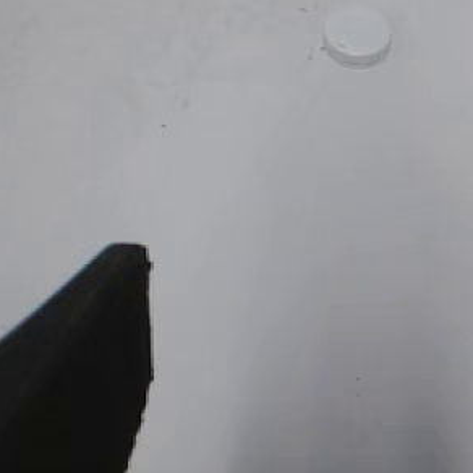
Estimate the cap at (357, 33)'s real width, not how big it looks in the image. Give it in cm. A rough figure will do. 4
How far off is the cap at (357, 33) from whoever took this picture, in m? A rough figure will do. 0.47
